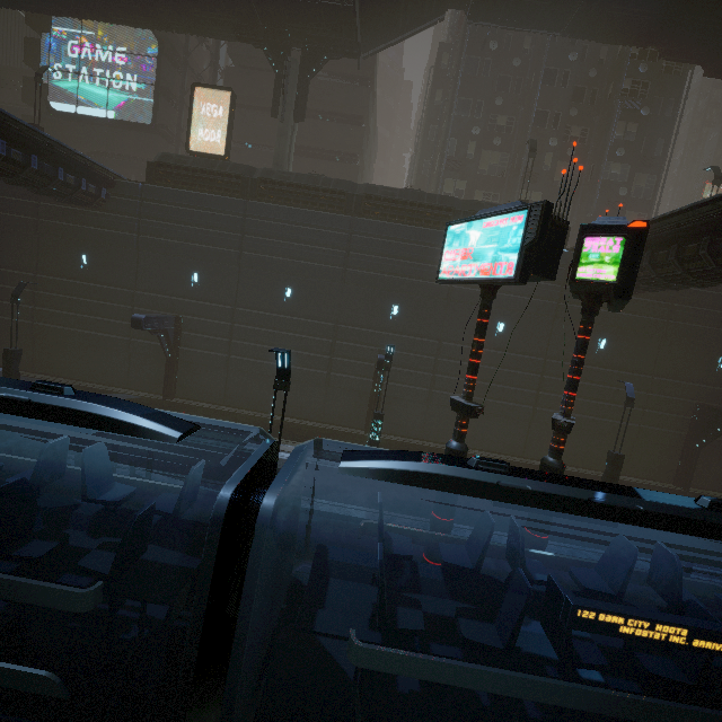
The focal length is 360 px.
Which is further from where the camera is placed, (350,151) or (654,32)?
(350,151)

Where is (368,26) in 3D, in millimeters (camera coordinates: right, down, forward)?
(440, -20051, 21641)

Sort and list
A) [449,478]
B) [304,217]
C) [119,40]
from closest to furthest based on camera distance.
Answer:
[449,478] → [304,217] → [119,40]

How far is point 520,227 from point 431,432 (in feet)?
51.7

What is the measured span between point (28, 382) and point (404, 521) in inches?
431

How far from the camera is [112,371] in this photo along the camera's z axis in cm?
2184

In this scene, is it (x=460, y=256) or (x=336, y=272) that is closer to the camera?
(x=460, y=256)

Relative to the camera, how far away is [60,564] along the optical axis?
4.29 meters

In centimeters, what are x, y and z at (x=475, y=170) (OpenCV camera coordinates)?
(904, -1502, 2852)

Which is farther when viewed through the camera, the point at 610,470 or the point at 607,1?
the point at 607,1

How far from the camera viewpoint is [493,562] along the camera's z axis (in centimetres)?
1095

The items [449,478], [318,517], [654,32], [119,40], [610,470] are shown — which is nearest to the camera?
[449,478]

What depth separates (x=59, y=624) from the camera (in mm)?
5492

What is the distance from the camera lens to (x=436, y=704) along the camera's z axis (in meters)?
5.23

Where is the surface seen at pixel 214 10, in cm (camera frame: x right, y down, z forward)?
(-880, -2109, 2173)

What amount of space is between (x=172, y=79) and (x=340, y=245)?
2526 centimetres

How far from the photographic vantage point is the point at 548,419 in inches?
814

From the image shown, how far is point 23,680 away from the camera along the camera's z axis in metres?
3.74

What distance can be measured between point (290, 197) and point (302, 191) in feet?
2.64

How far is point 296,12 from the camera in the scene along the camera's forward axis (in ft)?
68.6

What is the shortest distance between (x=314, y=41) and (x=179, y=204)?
43.6 ft

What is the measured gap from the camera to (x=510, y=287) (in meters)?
19.9

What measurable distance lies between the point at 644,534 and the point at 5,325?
34.6m
